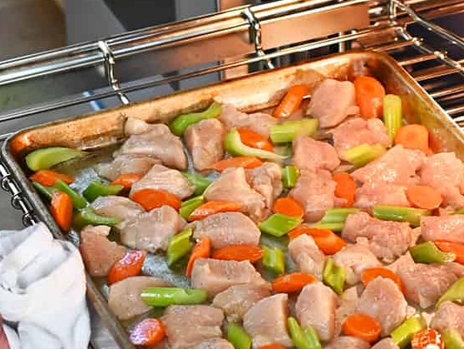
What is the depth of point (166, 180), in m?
3.04
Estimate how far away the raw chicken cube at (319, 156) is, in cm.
306.0
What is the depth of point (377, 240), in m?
2.98
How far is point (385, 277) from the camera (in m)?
2.94
